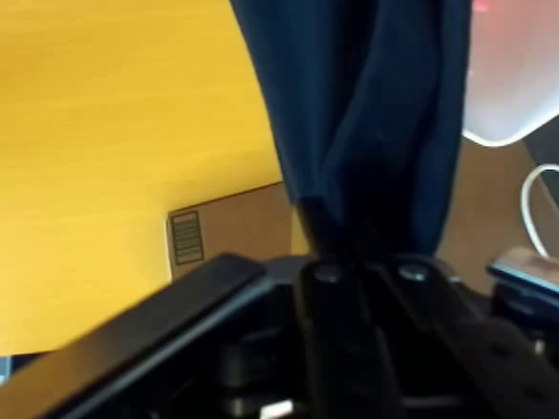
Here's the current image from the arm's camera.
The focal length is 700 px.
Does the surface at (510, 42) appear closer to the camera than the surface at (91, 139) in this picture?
Yep.
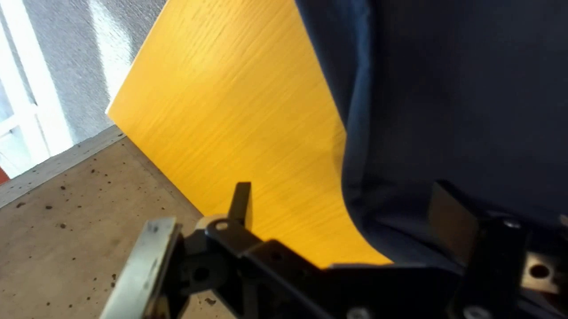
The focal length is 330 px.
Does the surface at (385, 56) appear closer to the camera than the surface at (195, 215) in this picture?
Yep.
